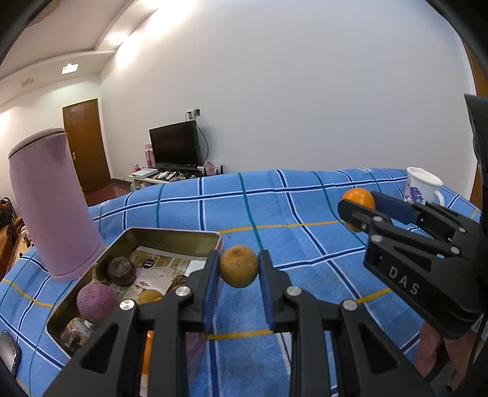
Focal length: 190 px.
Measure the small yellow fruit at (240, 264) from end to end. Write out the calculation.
Real size ≈ 2.5 cm
Endpoints: (224, 281), (253, 252)
Size in the image = √((253 − 224)² + (281 − 252)²) = 41 px
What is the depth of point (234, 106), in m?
1.381
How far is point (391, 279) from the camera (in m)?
0.063
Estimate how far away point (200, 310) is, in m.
0.070
